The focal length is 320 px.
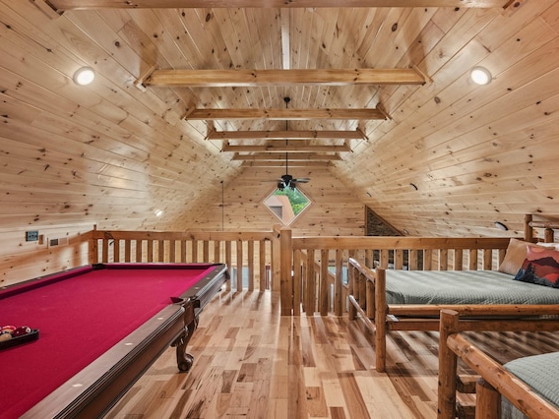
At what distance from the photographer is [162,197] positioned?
549 cm

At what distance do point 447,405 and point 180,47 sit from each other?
2.97m

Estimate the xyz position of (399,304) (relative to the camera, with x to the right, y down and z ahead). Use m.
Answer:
(0.95, 0.76, 2.57)

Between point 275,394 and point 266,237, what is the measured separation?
7.35ft

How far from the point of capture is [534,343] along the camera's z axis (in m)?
2.90

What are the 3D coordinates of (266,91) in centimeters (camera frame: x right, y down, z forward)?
(-18, -159, 435)

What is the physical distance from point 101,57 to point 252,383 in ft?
8.00

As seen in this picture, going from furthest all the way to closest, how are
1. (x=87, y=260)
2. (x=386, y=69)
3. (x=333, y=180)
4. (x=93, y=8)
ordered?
(x=333, y=180) → (x=87, y=260) → (x=386, y=69) → (x=93, y=8)

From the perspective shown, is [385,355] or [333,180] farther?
[333,180]

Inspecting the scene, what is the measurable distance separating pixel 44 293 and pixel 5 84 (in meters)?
1.25

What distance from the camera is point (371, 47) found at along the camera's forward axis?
109 inches

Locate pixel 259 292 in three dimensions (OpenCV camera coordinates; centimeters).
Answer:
(-27, 112, 436)

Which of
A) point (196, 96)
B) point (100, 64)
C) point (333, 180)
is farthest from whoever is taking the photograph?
point (333, 180)

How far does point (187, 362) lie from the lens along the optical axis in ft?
7.64

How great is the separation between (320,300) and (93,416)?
2.93 m

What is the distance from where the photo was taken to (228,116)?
3.72m

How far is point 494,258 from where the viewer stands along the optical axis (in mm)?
4752

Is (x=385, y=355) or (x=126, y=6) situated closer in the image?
(x=126, y=6)

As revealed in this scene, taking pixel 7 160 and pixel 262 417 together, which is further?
pixel 7 160

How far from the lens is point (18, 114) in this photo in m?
2.13

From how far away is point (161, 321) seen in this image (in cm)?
137

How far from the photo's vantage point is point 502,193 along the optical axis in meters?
3.47

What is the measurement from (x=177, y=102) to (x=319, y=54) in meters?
1.62
